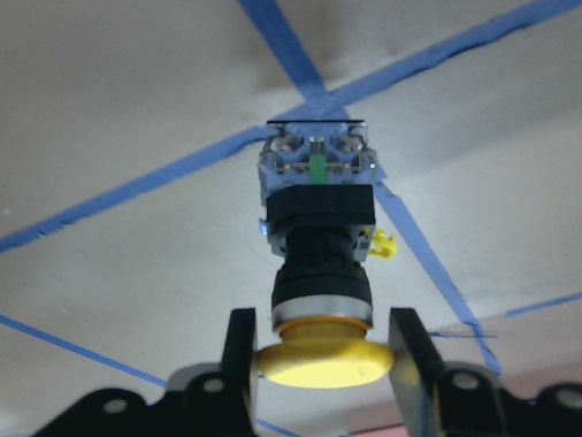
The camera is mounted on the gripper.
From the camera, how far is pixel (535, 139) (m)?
It's roughly 0.224 metres from the lens.

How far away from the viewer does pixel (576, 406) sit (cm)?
Estimated at 10.1 centimetres.

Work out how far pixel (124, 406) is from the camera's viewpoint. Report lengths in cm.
Pixel (124, 406) sits about 10.3 centimetres away.

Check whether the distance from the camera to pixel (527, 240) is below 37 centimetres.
Yes.

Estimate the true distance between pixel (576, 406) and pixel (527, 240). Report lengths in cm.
20.6 centimetres

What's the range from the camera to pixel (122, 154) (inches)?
Roughly 8.3 inches.

